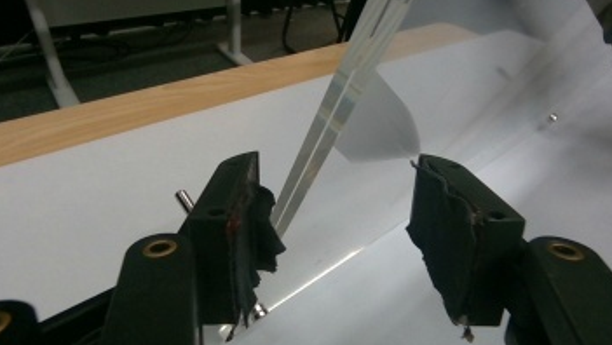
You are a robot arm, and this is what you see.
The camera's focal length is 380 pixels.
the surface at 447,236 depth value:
0.086 m
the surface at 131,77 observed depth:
1.631 m
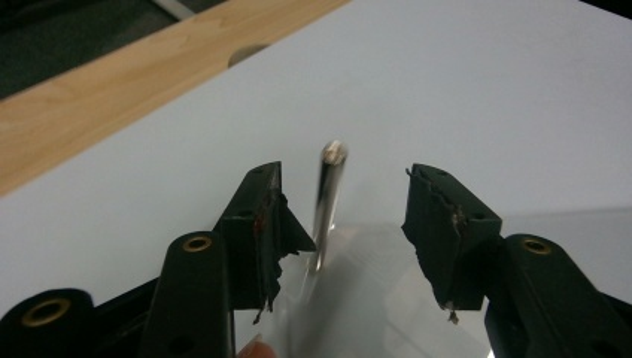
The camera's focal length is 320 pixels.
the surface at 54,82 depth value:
0.209 m
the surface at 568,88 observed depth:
0.221 m
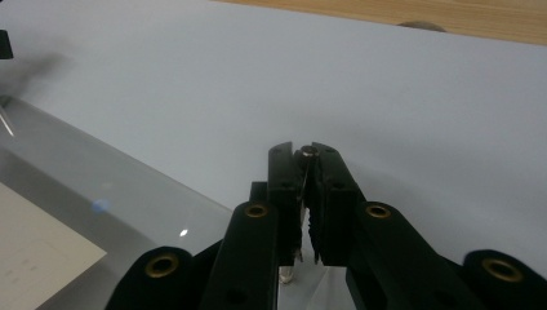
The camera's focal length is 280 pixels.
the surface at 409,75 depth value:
0.173 m
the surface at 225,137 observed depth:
0.183 m
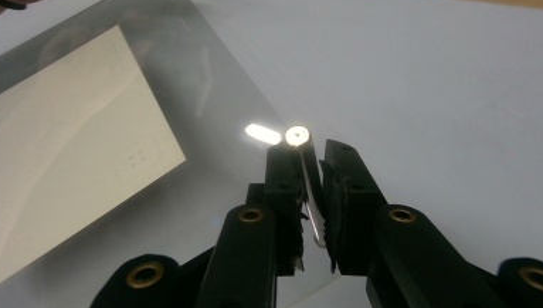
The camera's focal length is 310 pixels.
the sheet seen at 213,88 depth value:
0.274 m
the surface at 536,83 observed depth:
0.212 m
